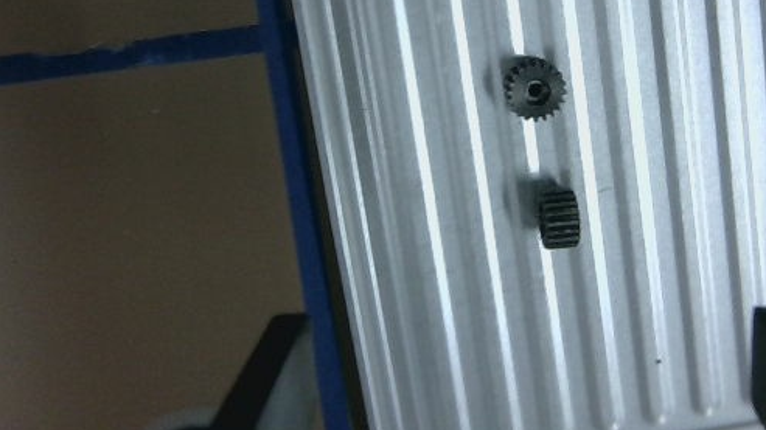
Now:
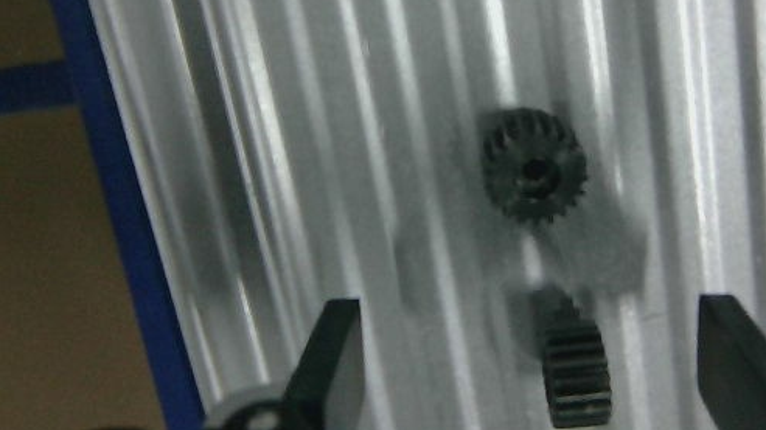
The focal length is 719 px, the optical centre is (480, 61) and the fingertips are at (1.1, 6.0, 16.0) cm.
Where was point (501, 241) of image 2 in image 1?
[513, 139]
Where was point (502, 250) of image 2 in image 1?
[514, 145]
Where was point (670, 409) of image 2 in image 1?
[616, 252]
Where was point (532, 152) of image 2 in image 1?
[534, 77]
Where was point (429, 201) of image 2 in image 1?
[471, 114]
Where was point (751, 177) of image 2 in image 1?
[661, 100]
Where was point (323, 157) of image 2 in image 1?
[410, 85]
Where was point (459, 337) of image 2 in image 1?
[486, 201]
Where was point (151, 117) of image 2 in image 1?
[316, 55]
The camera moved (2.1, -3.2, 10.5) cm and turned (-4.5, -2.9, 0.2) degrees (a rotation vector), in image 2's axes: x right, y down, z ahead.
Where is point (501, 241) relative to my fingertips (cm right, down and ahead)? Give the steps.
In image 1: (513, 139)
Lens distortion: small
Corrected for the turn = (513, 139) rotated by (4.5, 2.9, -0.2) degrees = (549, 82)
Shift in y = 82 − 241 = -159 px
Pixels from centre = 82 − 61 = 21 px
Depth = (focal length × move down − pixels from centre × move ahead) / shift = (719 × (-3.2) − 21 × 10.5) / (-159) = (-2300.8 − 220.5) / (-159) = -2521.3 / (-159) = 15.9 cm
Right of the camera = (x − centre x) × depth / focal length = (501 − 480) × 15.9 / 719 = 0.5 cm
Down from the camera = (y − centre y) × depth / focal length = (241 − 61) × 15.9 / 719 = 4.0 cm
Offset = (right, down, depth) − fingertips = (0.5, 4.0, 15.9) − (1.1, 6.0, 16.0) = (-0.6, -2.0, -0.1) cm
Between the fingers? no
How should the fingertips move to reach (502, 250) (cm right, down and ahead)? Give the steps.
In image 1: (514, 145)
Lens distortion: small
Corrected for the turn = (514, 145) rotated by (4.5, 2.9, -0.2) degrees = (550, 88)
Shift in y = 88 − 250 = -162 px
Pixels from centre = 88 − 61 = 27 px
Depth = (focal length × move down − pixels from centre × move ahead) / shift = (719 × (-3.2) − 27 × 10.5) / (-162) = (-2300.8 − 283.5) / (-162) = -2584.3 / (-162) = 16.0 cm
Right of the camera = (x − centre x) × depth / focal length = (502 − 480) × 16.0 / 719 = 0.5 cm
Down from the camera = (y − centre y) × depth / focal length = (250 − 61) × 16.0 / 719 = 4.2 cm
Offset = (right, down, depth) − fingertips = (0.5, 4.2, 16.0) − (1.1, 6.0, 16.0) = (-0.6, -1.8, 0.0) cm
Between the fingers? no
